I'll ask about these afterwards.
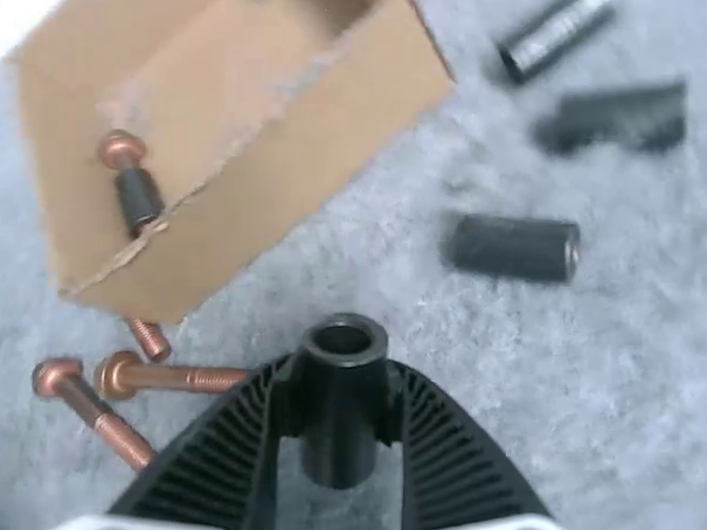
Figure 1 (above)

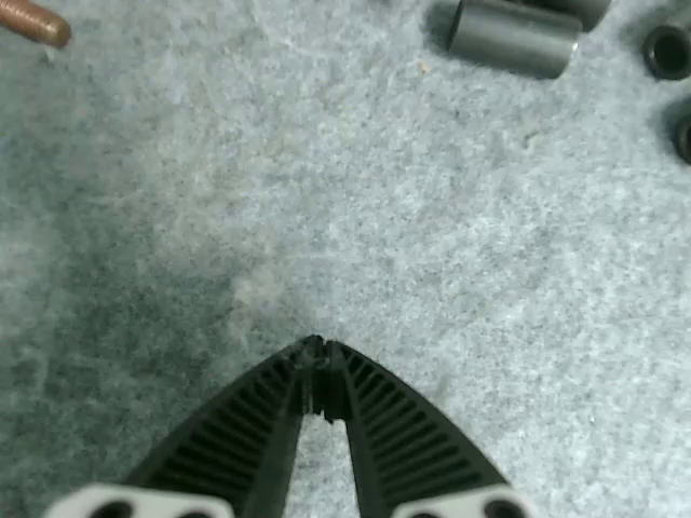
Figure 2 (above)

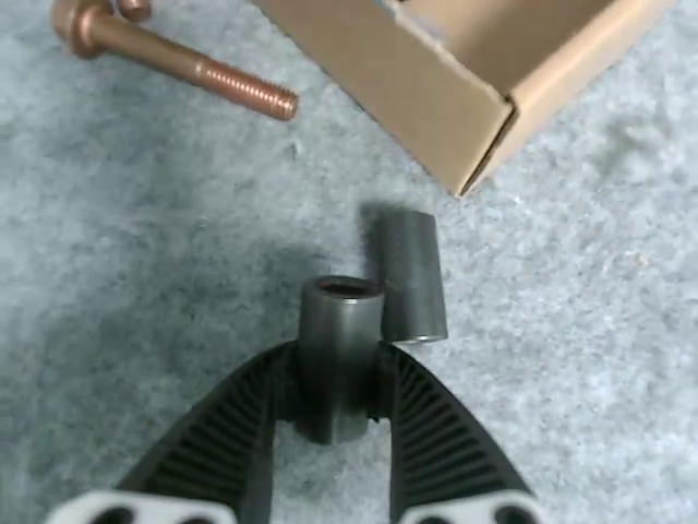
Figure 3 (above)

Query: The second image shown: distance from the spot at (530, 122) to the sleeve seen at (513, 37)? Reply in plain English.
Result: The sleeve seen at (513, 37) lies at a distance from the spot at (530, 122) of about 2.6 cm.
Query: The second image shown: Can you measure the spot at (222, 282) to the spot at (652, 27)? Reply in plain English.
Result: The spot at (222, 282) and the spot at (652, 27) sit about 16.0 cm from each other.
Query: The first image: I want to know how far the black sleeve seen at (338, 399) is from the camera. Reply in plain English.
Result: The black sleeve seen at (338, 399) is at a depth of 10.9 cm.
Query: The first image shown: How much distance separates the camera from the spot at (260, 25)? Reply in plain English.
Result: The camera depth at the spot at (260, 25) is 26.8 cm.
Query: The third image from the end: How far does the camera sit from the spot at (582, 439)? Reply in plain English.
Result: Along the camera's viewing axis, the spot at (582, 439) is 14.5 cm out.
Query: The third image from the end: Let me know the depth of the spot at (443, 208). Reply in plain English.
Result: From the lens, the spot at (443, 208) is about 18.9 cm away.
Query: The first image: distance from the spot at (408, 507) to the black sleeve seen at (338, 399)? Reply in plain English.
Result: The actual distance between the spot at (408, 507) and the black sleeve seen at (338, 399) is close to 3.0 cm.
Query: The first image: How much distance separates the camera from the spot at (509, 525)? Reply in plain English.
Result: The distance from the camera to the spot at (509, 525) is 7.6 cm.
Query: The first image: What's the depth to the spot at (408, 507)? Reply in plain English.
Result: Looking through the camera, the spot at (408, 507) is about 8.4 cm away.
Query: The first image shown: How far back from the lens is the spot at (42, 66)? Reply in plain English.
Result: Measured from the camera, the spot at (42, 66) is 26.9 cm away.
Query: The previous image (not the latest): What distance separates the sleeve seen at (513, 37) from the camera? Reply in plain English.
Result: The sleeve seen at (513, 37) sits 14.2 cm from the camera.
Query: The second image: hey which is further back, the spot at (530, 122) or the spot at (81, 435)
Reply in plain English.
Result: From the camera's viewpoint, the farther of the spot at (530, 122) and the spot at (81, 435) is the spot at (530, 122).
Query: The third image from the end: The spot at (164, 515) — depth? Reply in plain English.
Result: In camera coordinates, the spot at (164, 515) has a depth of 7.8 cm.
